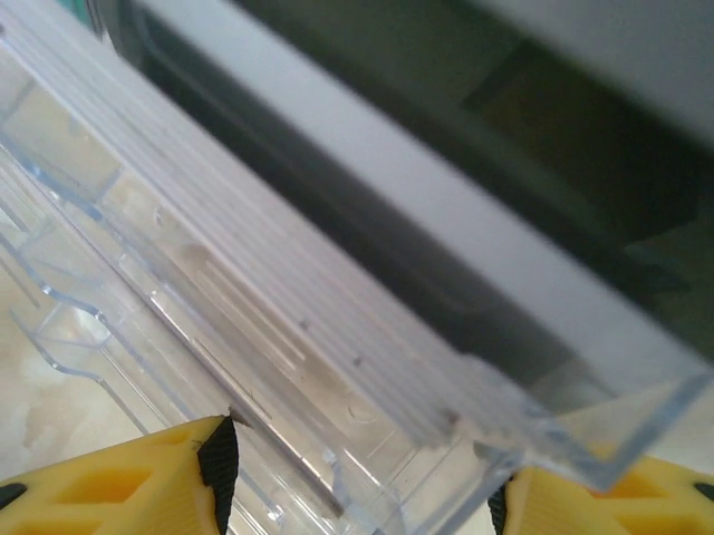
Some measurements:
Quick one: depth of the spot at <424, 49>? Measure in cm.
About 14.8 centimeters
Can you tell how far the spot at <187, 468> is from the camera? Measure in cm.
About 7.0 centimeters
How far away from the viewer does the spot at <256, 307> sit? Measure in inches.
About 5.7 inches
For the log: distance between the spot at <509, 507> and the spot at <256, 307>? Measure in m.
About 0.094 meters
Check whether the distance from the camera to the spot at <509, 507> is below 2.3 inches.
No
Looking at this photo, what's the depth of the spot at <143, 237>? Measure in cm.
About 15.4 centimeters
